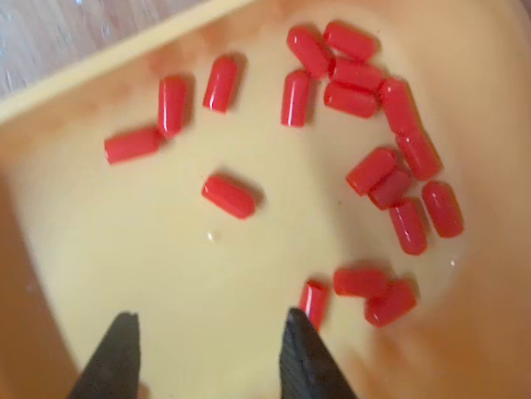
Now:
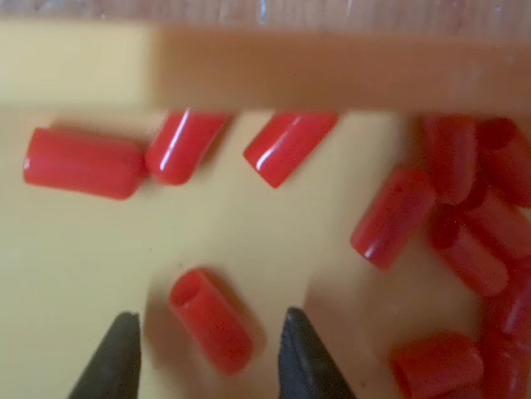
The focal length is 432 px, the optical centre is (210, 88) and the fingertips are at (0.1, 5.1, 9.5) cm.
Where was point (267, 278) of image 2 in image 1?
[250, 164]
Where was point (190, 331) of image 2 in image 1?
[217, 207]
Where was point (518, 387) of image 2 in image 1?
[425, 161]
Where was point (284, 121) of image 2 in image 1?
[214, 74]
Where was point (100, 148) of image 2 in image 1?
[136, 135]
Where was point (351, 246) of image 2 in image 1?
[285, 125]
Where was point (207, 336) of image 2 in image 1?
[227, 205]
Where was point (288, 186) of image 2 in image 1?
[233, 110]
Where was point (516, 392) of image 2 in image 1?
[426, 165]
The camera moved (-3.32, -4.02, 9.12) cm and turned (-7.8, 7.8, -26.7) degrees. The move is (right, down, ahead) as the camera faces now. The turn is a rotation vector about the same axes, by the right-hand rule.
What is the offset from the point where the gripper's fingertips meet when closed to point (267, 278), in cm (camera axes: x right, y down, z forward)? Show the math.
Match in image 1: (250, 164)
Lens distortion: small
Corrected for the turn = (250, 164) rotated by (7.8, -7.8, 26.7) degrees = (168, 103)
Parallax in y = 103 - 278 = -175 px
Pixels from centre = 103 - 88 = 15 px
Depth = (focal length · move down - pixels from centre · move ahead) / parallax = (432 · (-4.02) - 15 · 9.12) / (-175) = (-1736.64 - 136.8) / (-175) = -1873.44 / (-175) = 10.7 cm
Right of the camera ≈ 1.4 cm
Down from the camera ≈ 4.4 cm
From the fingertips = (right, down, depth) - fingertips = (1.4, 4.4, 10.7) - (0.1, 5.1, 9.5) = (1.3, -0.7, 1.2) cm
Between the fingers? maybe
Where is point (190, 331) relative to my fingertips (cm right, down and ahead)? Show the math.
Match in image 1: (217, 207)
Lens distortion: small
Corrected for the turn = (217, 207) rotated by (7.8, -7.8, 26.7) degrees = (120, 126)
Parallax in y = 126 - 331 = -205 px
Pixels from centre = 126 - 88 = 38 px
Depth = (focal length · move down - pixels from centre · move ahead) / parallax = (432 · (-4.02) - 38 · 9.12) / (-205) = (-1736.64 - 346.56) / (-205) = -2083.2 / (-205) = 10.2 cm
Right of the camera ≈ -0.5 cm
Down from the camera ≈ 5.4 cm
From the fingertips = (right, down, depth) - fingertips = (-0.5, 5.4, 10.2) - (0.1, 5.1, 9.5) = (-0.6, 0.3, 0.7) cm
Between the fingers? yes
